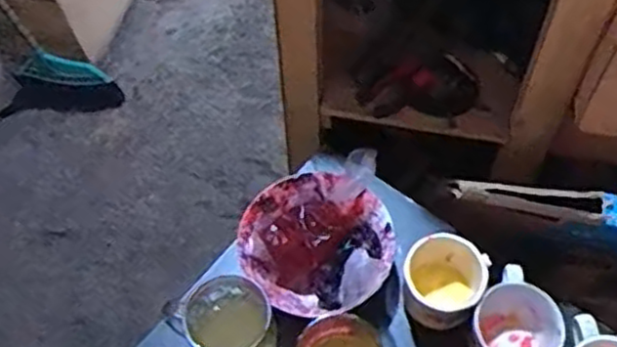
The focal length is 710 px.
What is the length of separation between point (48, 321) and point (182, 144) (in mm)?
508

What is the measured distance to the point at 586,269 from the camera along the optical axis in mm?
887

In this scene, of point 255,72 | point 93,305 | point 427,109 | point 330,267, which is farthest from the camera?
point 255,72

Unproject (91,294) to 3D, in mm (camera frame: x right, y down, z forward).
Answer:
(-500, 277, 1674)

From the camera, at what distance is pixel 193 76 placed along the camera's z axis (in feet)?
6.33

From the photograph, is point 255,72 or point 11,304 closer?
point 11,304

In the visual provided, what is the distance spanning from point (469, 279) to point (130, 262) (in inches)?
45.42

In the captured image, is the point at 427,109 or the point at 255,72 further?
the point at 255,72

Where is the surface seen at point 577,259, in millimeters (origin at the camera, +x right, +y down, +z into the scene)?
(328, 104, 875)

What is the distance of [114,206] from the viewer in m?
1.77

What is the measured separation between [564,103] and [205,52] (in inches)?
52.69

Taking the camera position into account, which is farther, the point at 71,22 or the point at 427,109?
the point at 71,22

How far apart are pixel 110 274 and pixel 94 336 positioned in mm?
145

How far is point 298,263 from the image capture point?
73.7 cm

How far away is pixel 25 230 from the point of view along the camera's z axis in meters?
1.78

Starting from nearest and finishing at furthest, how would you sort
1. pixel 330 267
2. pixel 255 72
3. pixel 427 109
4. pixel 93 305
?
pixel 330 267, pixel 427 109, pixel 93 305, pixel 255 72

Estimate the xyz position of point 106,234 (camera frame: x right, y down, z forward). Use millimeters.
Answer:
(-488, 145, 1748)

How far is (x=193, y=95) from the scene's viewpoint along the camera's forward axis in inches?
74.47

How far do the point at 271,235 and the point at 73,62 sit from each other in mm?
1298

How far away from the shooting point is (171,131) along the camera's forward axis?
1.79 metres

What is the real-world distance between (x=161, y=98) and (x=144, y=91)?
0.05m

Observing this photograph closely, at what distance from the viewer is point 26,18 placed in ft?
5.86

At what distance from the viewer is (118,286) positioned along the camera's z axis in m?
1.69
